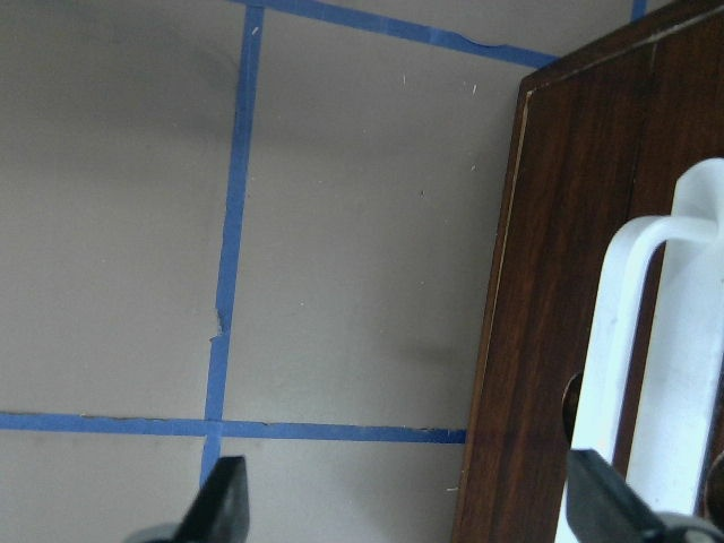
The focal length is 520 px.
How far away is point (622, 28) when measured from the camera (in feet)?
0.761

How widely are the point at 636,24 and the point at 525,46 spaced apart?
104mm

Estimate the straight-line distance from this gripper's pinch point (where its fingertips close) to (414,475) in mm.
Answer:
191

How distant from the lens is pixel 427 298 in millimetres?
324

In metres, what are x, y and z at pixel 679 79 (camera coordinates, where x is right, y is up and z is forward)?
(0.119, 0.072, 0.199)

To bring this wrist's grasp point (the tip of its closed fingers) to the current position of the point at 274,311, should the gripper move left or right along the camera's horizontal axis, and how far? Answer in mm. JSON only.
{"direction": "left", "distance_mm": 66}

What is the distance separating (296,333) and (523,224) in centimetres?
14.5

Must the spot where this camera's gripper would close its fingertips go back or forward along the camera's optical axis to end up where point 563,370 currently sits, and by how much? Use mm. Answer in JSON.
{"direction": "forward", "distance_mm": 87}

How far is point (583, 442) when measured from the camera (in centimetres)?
17.8

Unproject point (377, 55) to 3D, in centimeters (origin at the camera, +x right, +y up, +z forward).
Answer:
(0.5, 12.2, 30.1)

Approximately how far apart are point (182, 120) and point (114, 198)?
55mm

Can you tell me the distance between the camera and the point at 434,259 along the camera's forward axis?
0.323 metres

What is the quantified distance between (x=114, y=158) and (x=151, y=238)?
4.5cm

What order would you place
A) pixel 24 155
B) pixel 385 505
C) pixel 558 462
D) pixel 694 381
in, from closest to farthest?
1. pixel 694 381
2. pixel 558 462
3. pixel 24 155
4. pixel 385 505

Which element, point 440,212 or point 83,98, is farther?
point 440,212

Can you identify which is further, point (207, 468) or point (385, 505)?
point (385, 505)

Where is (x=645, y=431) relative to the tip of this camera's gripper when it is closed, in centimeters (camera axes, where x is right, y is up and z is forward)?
(8.7, 0.2, 2.5)

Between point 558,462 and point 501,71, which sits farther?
point 501,71

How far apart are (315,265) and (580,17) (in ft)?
0.746

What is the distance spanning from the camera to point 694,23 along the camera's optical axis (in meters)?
0.194

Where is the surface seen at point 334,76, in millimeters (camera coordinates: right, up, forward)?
(-20, 109, 297)

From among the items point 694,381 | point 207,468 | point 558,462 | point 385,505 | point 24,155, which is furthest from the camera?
point 385,505

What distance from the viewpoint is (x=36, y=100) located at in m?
0.265

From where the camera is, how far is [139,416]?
29.4 centimetres

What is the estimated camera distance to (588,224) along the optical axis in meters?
0.242

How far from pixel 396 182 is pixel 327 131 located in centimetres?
5.0

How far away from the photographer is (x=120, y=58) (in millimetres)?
272
